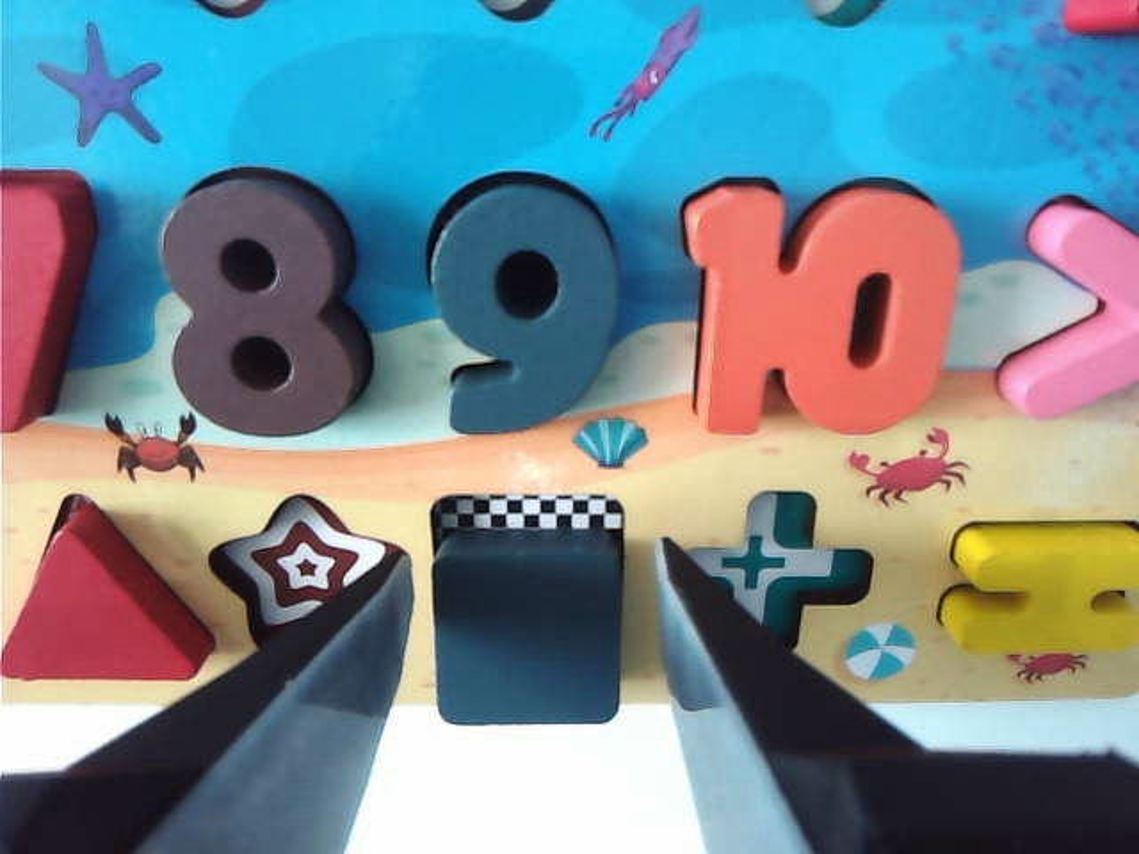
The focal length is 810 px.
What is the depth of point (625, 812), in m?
0.17
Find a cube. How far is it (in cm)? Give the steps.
Position in the image: (525, 625)
Opposite edges: (527, 531), (527, 723)
Apparent size = 723 - 531 = 192 px
Real size: about 3.4 cm
Distance = focal length * real size / apparent size = 810 * 3.4 / 192 = 14.3 cm
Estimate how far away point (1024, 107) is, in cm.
11.8
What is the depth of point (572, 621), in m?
0.14
